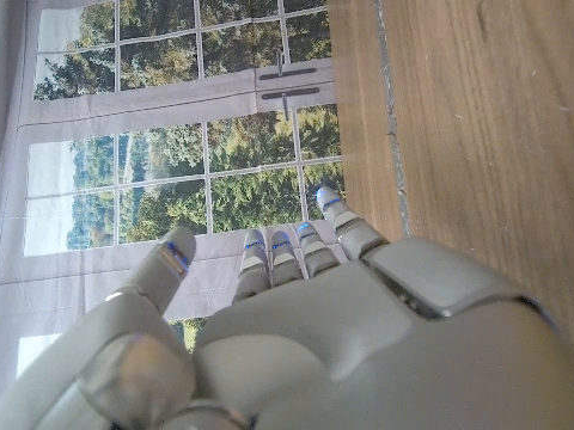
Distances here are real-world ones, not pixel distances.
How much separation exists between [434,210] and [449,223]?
0.021 meters

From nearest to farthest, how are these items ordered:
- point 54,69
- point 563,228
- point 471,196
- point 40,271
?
point 563,228, point 471,196, point 40,271, point 54,69

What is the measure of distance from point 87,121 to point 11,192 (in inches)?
8.36

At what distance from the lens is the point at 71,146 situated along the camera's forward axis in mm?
575

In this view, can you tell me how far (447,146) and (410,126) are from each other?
6.3 cm

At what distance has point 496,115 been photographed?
6.11 inches

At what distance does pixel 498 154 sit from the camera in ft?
0.512

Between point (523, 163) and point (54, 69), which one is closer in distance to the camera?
point (523, 163)

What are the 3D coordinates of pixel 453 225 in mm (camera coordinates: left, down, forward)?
(-121, 7, 200)

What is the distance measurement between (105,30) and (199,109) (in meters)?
0.310

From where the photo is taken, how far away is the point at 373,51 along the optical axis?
34.0cm

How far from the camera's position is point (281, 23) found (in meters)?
0.620

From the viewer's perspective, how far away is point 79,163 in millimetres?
567

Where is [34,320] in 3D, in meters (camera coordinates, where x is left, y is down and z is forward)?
(0.498, 0.192, 0.502)

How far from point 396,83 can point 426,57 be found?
0.190 ft

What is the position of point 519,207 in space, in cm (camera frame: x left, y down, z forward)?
(-12.0, -0.3, 14.4)

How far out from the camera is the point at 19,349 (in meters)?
0.491

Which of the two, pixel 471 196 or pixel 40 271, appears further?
pixel 40 271

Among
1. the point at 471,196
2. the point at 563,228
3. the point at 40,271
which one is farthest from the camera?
the point at 40,271

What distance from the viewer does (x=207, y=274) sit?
52.2 cm

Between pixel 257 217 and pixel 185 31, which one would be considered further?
pixel 185 31

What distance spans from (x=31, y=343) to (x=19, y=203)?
268 mm

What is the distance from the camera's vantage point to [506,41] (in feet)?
0.481
